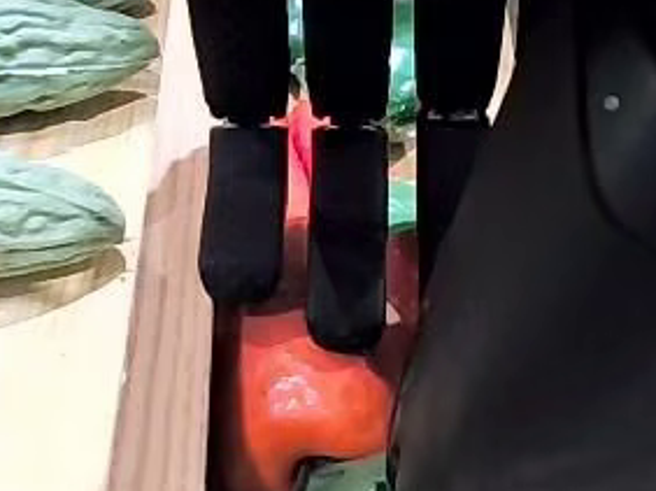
measured depth of the spot at (82, 396)	168 mm
the spot at (464, 352) depth (from camera)	77 mm
the spot at (257, 250) z distance from camera	128 mm
farther from lens, the spot at (457, 138) or the spot at (68, 301)	the spot at (68, 301)
nearer of the spot at (485, 417) and the spot at (17, 52)	the spot at (485, 417)
distance between the spot at (17, 52) and the spot at (82, 396)	103 mm
spatial distance the spot at (464, 352) to the spot at (68, 301)	131 mm
